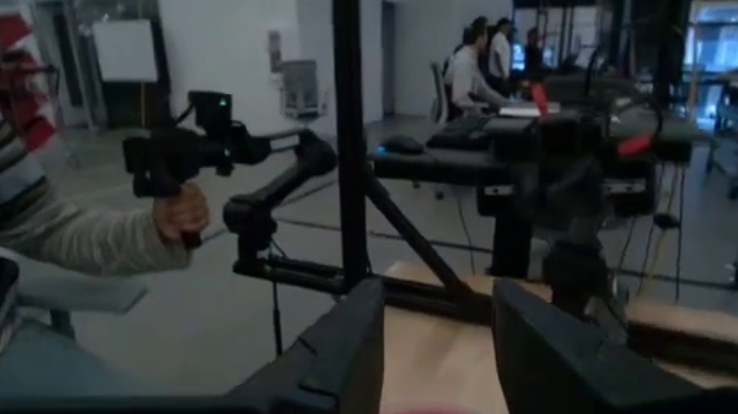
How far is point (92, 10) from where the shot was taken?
5.22 meters

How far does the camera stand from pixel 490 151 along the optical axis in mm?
1135

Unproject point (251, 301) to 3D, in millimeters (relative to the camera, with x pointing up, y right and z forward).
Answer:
(-477, -586, 2378)

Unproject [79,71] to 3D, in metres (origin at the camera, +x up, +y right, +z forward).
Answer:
(1.437, -3.074, 5.131)

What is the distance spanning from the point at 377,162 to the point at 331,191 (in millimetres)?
3194

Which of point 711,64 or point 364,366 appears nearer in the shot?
point 364,366

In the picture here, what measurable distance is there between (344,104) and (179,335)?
1728mm

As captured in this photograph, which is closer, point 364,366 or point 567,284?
point 364,366

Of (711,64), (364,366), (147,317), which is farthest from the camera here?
(711,64)

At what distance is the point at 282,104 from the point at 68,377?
16.041 feet

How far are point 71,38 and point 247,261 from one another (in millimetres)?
5309

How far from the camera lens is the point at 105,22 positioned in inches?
204.81

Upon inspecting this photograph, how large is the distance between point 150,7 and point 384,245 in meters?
4.09

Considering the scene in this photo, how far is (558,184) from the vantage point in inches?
19.08

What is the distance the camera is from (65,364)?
0.77m

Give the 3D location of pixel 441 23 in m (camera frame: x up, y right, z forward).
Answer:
(2.158, 0.857, 5.546)

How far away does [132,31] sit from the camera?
5.22 meters

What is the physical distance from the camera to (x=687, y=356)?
25.22 inches

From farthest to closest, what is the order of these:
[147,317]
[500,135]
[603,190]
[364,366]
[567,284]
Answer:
[147,317] > [500,135] > [567,284] > [603,190] > [364,366]

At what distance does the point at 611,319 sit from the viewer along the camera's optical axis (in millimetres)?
689

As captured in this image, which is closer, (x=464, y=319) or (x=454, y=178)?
(x=464, y=319)

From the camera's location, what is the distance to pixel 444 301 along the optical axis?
80.1cm

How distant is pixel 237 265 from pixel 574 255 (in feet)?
2.10
